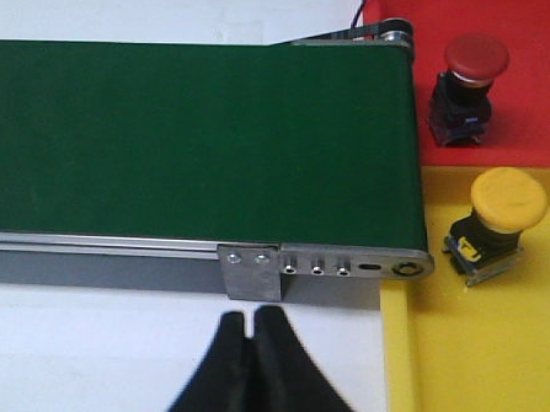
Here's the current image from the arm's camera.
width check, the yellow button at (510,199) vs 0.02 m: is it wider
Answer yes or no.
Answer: Yes
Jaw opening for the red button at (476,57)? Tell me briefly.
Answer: Something like 0.037 m.
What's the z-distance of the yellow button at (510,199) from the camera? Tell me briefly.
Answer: That's 0.318 m.
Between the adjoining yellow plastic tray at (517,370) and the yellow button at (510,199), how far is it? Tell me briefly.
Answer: roughly 0.101 m
